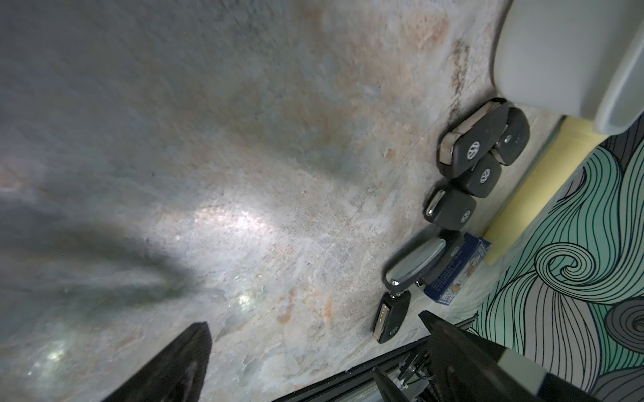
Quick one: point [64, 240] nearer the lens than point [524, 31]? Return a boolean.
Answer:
True
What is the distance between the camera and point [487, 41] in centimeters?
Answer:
Point [487, 41] sits about 14.1 centimetres away.
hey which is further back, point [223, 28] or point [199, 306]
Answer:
Probably point [199, 306].
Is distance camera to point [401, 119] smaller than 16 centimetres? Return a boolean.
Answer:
True
